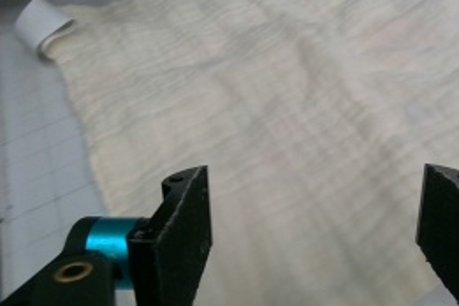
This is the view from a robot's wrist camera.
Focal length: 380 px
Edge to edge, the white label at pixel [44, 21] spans 3.3 cm.
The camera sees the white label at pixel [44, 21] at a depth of 26.1 cm.
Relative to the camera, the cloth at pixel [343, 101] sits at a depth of 19.7 cm.
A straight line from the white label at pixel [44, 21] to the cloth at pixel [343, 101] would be 21.5 cm long.
